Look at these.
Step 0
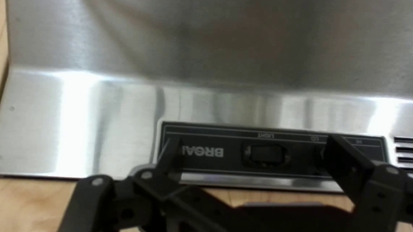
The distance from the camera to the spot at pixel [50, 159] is 15.2 centimetres.
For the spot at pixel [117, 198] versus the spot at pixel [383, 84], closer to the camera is the spot at pixel [117, 198].
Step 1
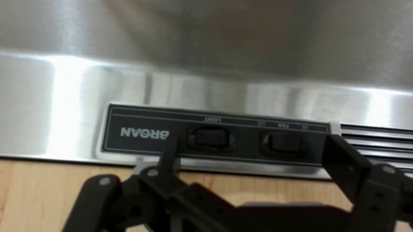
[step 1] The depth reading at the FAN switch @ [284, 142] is 16.8 centimetres.
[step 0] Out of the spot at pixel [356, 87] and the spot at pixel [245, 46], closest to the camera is the spot at pixel [245, 46].
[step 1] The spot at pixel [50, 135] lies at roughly 15.8 centimetres from the camera.
